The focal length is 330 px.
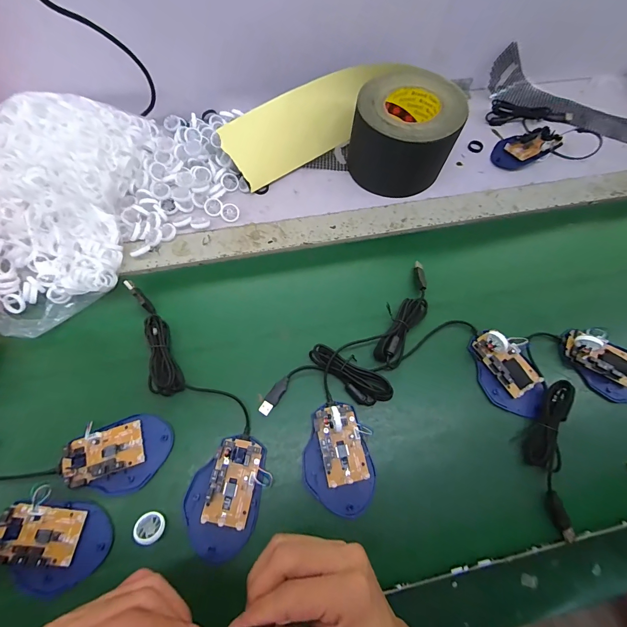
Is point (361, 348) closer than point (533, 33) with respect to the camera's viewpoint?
Yes

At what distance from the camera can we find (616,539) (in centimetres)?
31.9

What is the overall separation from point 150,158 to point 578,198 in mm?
691

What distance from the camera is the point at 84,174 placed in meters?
0.431

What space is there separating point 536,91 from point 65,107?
810 millimetres

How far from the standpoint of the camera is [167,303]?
17.12 inches

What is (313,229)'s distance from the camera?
49.1 centimetres

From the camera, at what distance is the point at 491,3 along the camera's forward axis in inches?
20.29

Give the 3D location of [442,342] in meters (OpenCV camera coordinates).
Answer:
(0.164, 0.037, 0.420)

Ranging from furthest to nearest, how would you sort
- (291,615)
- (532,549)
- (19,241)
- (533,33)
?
1. (533,33)
2. (19,241)
3. (532,549)
4. (291,615)

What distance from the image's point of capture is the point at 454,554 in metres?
0.332

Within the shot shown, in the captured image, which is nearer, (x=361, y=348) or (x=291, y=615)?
(x=291, y=615)

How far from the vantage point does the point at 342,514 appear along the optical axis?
332 millimetres

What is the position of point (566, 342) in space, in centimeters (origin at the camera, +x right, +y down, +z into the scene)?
(32.5, 3.8, 42.5)

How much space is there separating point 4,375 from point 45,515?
18.0 cm

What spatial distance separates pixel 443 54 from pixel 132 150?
54.3 centimetres

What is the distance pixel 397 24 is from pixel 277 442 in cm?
65.7

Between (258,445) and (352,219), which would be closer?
(258,445)

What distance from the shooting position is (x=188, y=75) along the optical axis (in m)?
0.516

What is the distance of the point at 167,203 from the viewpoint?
487mm

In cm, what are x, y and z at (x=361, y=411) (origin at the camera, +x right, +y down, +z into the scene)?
(5.5, 11.3, 38.1)

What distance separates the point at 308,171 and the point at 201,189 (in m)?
0.170

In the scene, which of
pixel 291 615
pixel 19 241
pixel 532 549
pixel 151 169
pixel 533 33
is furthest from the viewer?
pixel 533 33
